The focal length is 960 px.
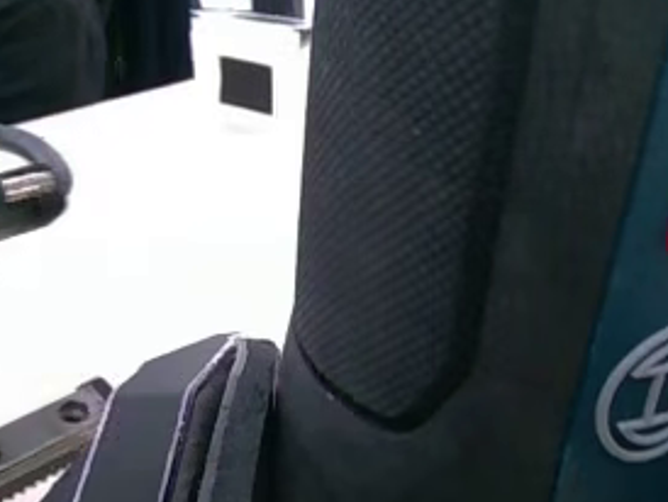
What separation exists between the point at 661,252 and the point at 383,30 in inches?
0.86

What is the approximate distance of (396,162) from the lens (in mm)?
61

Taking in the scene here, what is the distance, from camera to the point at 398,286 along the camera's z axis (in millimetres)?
63

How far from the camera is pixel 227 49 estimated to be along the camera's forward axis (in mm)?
760

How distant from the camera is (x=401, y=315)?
0.206ft

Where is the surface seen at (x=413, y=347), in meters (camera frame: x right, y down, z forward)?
(0.005, 0.006, 0.063)

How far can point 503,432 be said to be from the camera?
0.06 metres

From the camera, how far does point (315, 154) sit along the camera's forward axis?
0.07 metres

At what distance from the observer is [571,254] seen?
0.06m

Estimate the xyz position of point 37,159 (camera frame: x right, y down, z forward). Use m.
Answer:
(-0.052, -0.016, 0.170)

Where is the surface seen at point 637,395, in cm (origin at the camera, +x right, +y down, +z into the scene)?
(2.0, 1.0, 6.2)

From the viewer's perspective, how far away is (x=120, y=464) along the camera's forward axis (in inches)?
2.65

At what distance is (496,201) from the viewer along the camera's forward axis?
58 mm

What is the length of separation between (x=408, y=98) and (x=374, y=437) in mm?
24

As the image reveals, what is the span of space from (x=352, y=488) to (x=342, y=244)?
0.02 m
